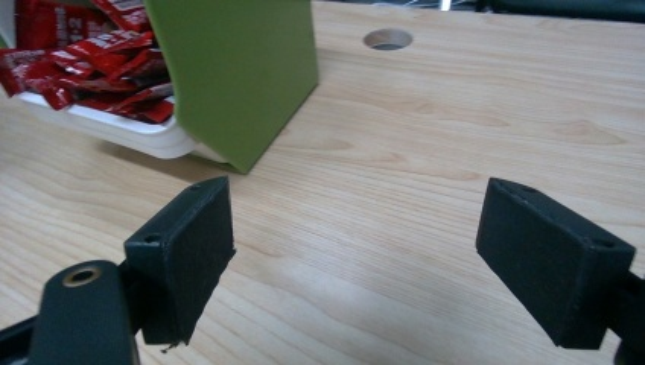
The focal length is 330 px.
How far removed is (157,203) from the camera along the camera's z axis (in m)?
0.21

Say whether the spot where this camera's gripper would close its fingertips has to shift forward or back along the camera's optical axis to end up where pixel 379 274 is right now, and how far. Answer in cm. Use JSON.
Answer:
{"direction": "forward", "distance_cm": 5.3}

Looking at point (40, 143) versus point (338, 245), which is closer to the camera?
point (338, 245)

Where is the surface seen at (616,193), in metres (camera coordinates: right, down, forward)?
(0.165, 0.007, 0.184)

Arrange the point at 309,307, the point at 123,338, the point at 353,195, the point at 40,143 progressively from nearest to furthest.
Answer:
the point at 123,338 < the point at 309,307 < the point at 353,195 < the point at 40,143

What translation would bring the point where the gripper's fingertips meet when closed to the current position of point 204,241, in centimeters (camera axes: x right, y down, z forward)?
(-3.7, 0.7, -3.4)

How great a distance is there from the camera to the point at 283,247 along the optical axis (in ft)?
0.59

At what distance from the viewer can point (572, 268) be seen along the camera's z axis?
66 mm

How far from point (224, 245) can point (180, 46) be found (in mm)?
102

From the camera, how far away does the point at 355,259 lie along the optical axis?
17.2 centimetres

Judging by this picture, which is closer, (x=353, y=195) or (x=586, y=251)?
(x=586, y=251)

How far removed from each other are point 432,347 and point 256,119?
16.1 centimetres

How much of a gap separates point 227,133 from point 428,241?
127 millimetres

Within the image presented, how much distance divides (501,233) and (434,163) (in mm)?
129

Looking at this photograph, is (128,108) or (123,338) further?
(128,108)

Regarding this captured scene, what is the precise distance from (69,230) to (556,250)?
0.809 feet

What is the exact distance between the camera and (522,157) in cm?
20.9

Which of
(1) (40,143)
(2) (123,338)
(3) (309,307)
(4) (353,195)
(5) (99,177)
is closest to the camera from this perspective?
(2) (123,338)

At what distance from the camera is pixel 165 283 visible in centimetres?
6.4

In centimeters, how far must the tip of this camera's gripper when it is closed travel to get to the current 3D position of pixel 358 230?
7.5

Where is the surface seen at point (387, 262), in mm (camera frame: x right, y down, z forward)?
(33, 41, 169)

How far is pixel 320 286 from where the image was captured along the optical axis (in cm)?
16.4

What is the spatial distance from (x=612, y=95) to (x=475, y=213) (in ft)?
0.54

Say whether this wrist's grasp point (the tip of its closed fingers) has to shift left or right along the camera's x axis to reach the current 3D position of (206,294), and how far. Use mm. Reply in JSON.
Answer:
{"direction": "left", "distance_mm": 37}

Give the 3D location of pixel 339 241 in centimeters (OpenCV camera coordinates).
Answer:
(1.0, 3.2, 18.1)

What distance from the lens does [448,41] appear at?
0.32 m

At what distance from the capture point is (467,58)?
298mm
